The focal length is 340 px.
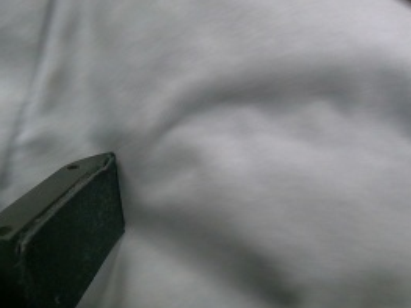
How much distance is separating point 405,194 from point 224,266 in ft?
0.195

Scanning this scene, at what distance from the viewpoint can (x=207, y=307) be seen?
0.318ft

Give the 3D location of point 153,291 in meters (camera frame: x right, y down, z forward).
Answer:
(-0.015, 0.040, 0.101)

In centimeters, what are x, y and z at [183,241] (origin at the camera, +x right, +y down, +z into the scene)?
(-0.7, 2.7, 10.7)

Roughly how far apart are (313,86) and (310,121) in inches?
0.45

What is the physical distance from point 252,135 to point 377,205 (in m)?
0.043

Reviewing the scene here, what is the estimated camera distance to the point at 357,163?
10.2 centimetres

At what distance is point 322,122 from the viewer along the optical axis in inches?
4.21

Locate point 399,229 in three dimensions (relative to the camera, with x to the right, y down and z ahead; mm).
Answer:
(56, 22, 92)

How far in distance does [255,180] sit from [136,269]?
4.6cm

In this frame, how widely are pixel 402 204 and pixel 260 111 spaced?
52 mm

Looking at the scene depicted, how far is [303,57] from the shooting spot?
4.22 inches

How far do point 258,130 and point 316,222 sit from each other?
1.30 inches

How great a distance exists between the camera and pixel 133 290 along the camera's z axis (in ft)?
0.338

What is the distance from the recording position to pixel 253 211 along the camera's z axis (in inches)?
3.69

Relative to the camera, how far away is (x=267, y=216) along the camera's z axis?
0.093 metres

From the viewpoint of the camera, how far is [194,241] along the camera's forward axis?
10.5cm

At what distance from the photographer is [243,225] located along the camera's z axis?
3.73 inches
